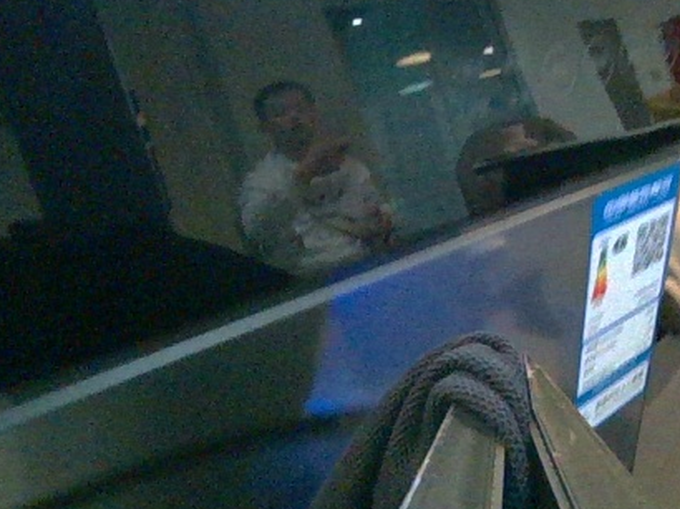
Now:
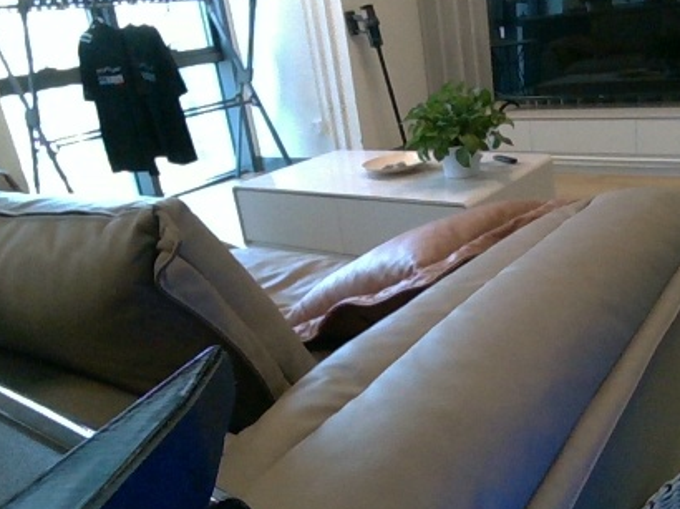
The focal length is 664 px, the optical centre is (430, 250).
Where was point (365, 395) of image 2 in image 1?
hidden
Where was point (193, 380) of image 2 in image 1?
on the gripper
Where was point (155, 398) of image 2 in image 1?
on the gripper
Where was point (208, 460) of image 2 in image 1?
on the gripper
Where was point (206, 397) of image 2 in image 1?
on the gripper
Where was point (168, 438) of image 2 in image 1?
on the gripper
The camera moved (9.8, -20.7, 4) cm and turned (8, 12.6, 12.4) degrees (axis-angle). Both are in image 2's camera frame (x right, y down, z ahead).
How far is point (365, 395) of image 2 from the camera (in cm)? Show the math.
Match in image 1: hidden, so can't triangulate
Depth by eye ≈ 58.6 cm
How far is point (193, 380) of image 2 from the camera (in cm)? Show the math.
Match in image 1: it moves with the camera, so can't triangulate
Depth by eye ≈ 8.7 cm
